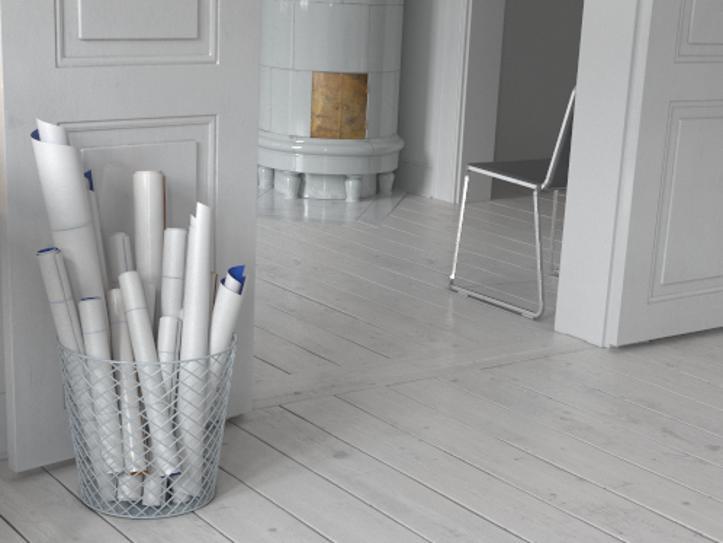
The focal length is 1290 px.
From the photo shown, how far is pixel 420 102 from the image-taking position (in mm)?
6645

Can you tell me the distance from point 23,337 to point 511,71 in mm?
5300

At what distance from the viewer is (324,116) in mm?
6247

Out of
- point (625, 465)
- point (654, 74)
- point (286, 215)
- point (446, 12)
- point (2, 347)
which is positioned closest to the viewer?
point (2, 347)

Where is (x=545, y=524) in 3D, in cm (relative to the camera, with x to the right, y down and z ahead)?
(39, 54, 269)

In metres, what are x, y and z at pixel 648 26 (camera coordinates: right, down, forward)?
(0.83, -0.70, 3.77)

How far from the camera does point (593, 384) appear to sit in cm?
367

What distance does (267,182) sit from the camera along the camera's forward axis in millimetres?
6647

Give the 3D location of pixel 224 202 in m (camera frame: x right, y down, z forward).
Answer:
(-0.32, -0.16, 3.05)

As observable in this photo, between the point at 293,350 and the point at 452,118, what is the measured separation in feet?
9.33

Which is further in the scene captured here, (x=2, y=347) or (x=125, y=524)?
(x=2, y=347)

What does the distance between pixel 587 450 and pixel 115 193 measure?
4.23 feet

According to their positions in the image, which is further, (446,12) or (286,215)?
(446,12)

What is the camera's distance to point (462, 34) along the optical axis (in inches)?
249

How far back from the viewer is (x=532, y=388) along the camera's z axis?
142 inches

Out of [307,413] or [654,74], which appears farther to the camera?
[654,74]

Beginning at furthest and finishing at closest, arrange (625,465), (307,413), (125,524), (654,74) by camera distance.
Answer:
(654,74), (307,413), (625,465), (125,524)

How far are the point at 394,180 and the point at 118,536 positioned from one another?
4505 millimetres

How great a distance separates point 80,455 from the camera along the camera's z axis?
2.89m

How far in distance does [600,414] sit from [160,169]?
1348 mm

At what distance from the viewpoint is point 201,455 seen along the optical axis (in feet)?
8.88

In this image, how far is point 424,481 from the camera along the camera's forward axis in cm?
290

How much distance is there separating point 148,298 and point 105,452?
0.35 meters
